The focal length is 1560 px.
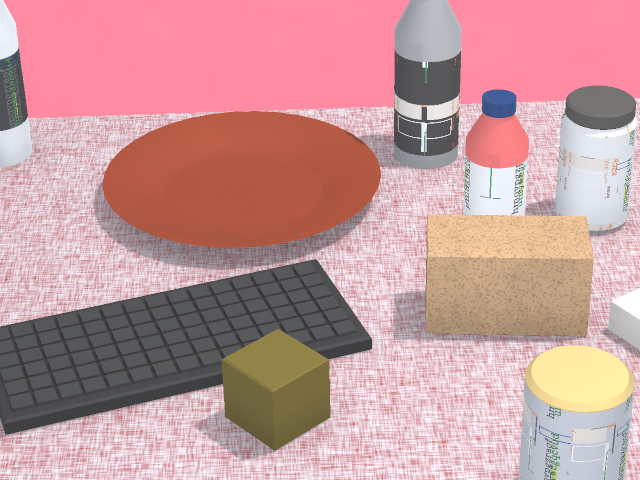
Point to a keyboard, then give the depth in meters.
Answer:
(163, 343), 1.264 meters

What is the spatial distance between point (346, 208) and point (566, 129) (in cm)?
21.3

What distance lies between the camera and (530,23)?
1.70 meters

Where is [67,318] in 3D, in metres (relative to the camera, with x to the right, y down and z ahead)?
(-0.209, 0.065, 1.292)

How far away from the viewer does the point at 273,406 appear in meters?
1.14

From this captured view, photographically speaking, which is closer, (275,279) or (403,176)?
(275,279)

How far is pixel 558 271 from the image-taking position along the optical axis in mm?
1253

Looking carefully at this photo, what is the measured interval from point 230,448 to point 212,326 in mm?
139

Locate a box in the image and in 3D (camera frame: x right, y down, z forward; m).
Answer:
(508, 275), at (0.152, 0.029, 1.258)

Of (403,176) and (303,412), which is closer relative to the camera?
(303,412)

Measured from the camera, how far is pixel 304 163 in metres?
1.54

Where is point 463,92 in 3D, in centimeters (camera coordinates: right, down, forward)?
(16.0, -16.4, 173.6)

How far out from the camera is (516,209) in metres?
1.39

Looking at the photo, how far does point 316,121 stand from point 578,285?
41.3 centimetres

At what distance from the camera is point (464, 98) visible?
1.74 m

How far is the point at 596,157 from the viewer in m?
1.38

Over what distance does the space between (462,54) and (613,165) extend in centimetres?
37.2

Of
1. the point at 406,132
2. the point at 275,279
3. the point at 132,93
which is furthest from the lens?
the point at 132,93

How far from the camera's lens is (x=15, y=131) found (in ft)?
5.05
